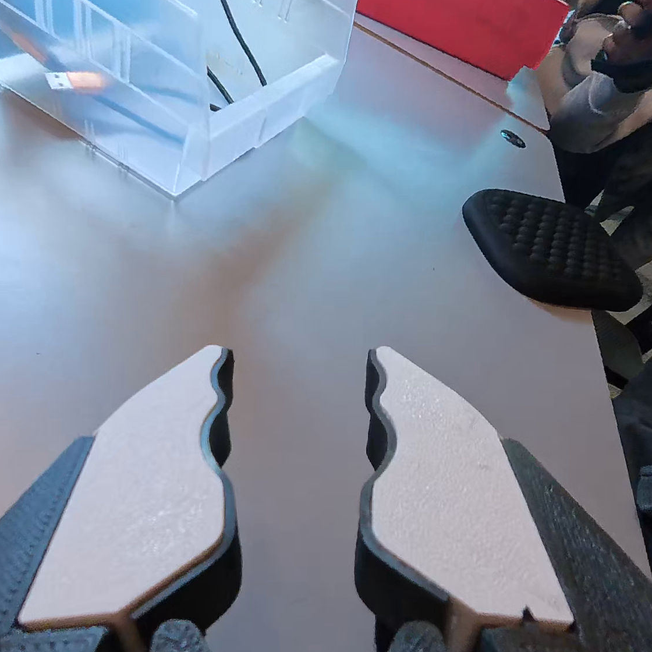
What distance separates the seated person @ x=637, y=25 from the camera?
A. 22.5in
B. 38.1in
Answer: A
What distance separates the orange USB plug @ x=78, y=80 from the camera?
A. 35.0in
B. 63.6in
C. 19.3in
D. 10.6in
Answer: D
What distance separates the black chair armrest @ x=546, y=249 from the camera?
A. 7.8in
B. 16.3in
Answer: B
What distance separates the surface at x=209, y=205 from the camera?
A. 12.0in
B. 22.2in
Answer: A
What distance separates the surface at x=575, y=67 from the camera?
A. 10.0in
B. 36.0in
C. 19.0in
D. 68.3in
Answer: B
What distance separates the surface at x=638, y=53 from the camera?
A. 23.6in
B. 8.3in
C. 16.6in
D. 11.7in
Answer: A
